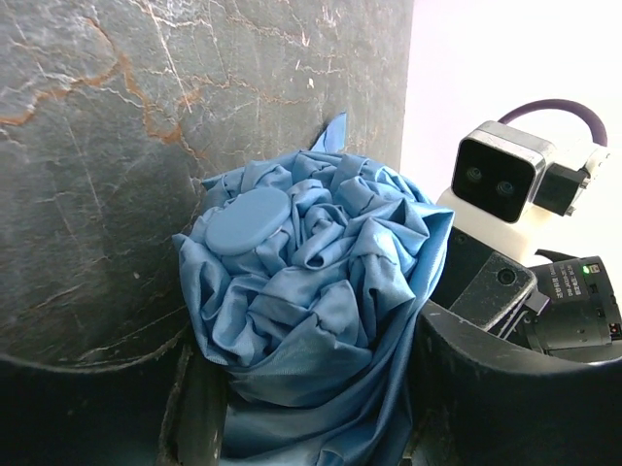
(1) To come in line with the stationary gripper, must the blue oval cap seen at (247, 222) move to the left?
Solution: No
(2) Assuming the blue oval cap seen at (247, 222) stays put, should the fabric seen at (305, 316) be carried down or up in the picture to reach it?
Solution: Up
